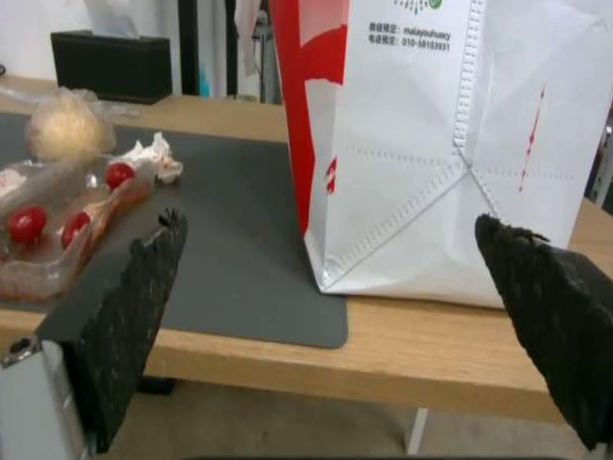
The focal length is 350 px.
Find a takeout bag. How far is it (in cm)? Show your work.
Position in the image: (456, 124)
Edges: (288, 135), (600, 135)
Span in pixels = 600 − 288 = 312 px
True span ≈ 24.3 cm
Depth = focal length × true span ÷ span in pixels = 350 × 24.3 ÷ 312 = 27.3 cm
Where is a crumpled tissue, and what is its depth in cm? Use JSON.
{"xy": [150, 156], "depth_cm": 43.5}
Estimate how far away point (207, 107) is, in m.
0.751
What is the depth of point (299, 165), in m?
0.319
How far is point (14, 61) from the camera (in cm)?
87.2
